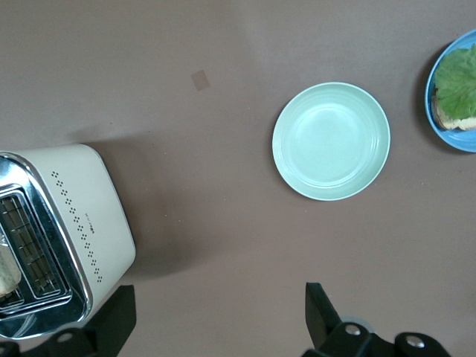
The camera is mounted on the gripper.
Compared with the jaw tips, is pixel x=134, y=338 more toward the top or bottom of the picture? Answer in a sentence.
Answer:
Pixel x=134, y=338 is nearer the bottom of the picture than the jaw tips.
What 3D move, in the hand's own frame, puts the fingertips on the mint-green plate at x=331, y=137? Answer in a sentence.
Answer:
You'd move 6.6 inches right, 4.3 inches up and 13.7 inches forward.
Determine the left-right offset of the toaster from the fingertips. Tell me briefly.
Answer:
Should be 8.3 inches left.
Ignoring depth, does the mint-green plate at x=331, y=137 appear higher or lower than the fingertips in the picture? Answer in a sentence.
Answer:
The mint-green plate at x=331, y=137 is higher in the picture.
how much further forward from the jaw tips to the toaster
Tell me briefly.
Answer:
The toaster: 7.8 inches.
